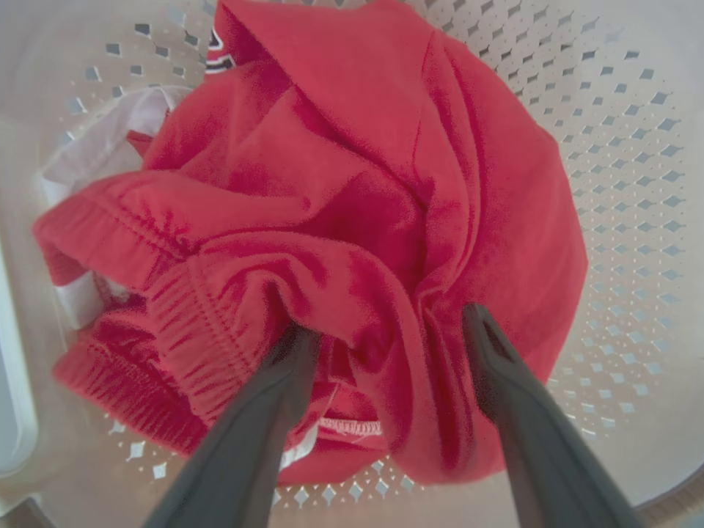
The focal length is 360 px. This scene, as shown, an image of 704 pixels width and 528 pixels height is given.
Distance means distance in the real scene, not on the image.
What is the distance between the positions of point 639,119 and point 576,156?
0.04 meters

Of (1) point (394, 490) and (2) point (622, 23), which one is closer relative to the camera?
(2) point (622, 23)

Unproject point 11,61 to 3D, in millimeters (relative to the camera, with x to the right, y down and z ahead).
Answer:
(-113, -67, 121)

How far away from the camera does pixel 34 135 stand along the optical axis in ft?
0.47

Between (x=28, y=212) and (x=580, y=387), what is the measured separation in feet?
0.86

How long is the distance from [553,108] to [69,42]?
0.20 m

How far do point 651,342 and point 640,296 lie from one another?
2.2 centimetres

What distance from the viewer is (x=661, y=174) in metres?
0.14

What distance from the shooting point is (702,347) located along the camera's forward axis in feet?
0.43

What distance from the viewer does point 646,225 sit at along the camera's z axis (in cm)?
14.8

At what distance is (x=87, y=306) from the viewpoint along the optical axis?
5.02 inches

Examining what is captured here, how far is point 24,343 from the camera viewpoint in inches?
5.53

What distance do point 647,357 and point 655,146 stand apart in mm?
97

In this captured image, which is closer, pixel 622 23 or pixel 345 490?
pixel 622 23

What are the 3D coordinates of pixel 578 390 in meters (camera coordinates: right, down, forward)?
(0.121, 0.068, 0.178)

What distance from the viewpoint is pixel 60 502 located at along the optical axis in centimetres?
14.2

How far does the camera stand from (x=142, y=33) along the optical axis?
5.14 inches

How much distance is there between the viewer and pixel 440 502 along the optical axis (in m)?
0.17

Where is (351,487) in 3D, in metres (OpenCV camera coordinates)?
(0.000, 0.108, 0.174)

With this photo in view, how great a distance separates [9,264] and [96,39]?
8.7cm
